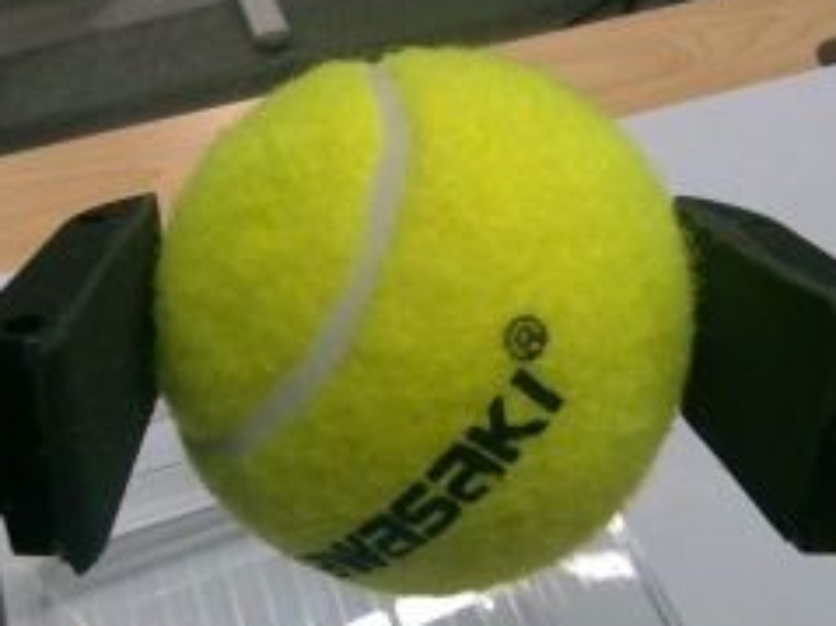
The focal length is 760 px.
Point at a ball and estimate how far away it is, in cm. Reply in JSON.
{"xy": [421, 295], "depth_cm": 7.9}
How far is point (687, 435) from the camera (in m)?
0.265
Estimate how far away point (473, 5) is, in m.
1.562
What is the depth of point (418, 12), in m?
1.545
